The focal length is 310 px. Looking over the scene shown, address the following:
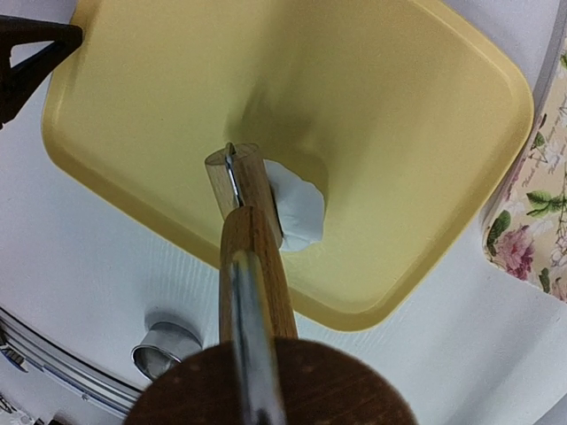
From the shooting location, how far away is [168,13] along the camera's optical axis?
6.13 inches

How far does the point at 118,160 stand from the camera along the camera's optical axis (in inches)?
7.84

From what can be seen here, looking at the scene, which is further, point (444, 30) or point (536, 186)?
point (536, 186)

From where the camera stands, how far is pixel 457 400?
0.256m

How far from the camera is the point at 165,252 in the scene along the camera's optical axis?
0.224 m

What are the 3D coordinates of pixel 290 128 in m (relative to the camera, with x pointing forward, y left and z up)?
(0.176, -0.008, 0.050)

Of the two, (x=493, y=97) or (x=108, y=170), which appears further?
(x=108, y=170)

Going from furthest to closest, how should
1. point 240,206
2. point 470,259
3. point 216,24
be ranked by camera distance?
1. point 470,259
2. point 216,24
3. point 240,206

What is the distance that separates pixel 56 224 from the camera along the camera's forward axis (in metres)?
0.233

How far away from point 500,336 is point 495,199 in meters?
0.144

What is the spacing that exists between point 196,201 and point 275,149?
0.066 m

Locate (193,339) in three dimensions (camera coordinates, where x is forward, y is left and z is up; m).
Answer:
(0.252, 0.075, -0.114)

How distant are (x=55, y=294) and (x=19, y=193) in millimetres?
120

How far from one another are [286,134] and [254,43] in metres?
0.058

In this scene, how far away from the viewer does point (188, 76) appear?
171 mm

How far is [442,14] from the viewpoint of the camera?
5.33 inches

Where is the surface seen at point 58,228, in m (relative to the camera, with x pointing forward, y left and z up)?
(0.235, 0.204, -0.015)

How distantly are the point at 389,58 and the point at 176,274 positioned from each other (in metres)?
0.214

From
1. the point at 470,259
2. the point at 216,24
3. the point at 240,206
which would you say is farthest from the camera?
the point at 470,259

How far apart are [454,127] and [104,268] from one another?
29.4 centimetres

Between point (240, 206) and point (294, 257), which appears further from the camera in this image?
point (294, 257)

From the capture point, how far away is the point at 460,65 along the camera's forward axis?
0.145m

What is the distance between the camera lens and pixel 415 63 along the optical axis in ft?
0.493
